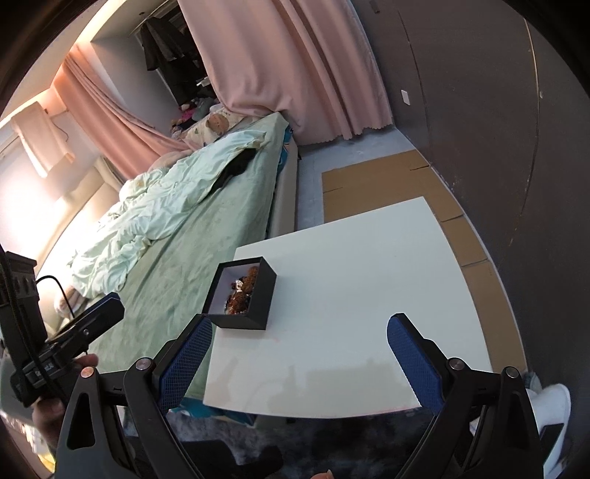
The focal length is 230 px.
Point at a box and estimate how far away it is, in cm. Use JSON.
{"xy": [228, 272], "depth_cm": 44.7}
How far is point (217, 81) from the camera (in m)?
1.180
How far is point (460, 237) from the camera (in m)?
0.757
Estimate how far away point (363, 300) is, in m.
0.329
